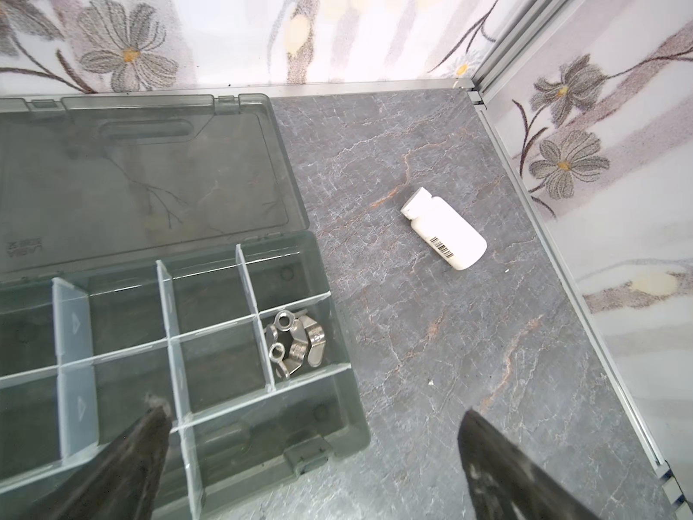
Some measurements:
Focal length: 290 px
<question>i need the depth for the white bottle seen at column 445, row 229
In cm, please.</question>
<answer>35.5 cm</answer>
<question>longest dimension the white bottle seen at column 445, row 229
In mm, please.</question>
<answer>109 mm</answer>
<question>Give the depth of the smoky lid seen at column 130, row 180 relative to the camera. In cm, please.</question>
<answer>31.2 cm</answer>
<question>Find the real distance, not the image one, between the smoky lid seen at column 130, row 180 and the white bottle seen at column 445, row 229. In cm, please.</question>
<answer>36.4 cm</answer>
